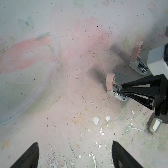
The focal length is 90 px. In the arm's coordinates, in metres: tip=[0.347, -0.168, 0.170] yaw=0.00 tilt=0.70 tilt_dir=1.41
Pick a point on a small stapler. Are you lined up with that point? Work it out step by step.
Small stapler: at (109, 85)
Spot straight below the gripper: (65, 126)
Error right in the picture ≈ 0.116 m
Error up in the picture ≈ 0.101 m
Picture right, in the arm's axes = (cos(yaw), sin(yaw)) = (cos(0.00), sin(0.00)) = (1.000, 0.000)
Picture up, in the arm's axes = (-sin(yaw), cos(yaw)) = (0.000, 1.000)
Move = error right × picture right + error up × picture up = 0.116 × (1.000, 0.000) + 0.101 × (0.000, 1.000) = (0.116, 0.101) m
New position = tip + move = (0.347, -0.168) + (0.116, 0.101) = (0.463, -0.067) m
Length of the move = √(0.116² + 0.101²) = 0.154 m
Lined up (within 0.02 m)? 0.154 ≥ 0.02, so no
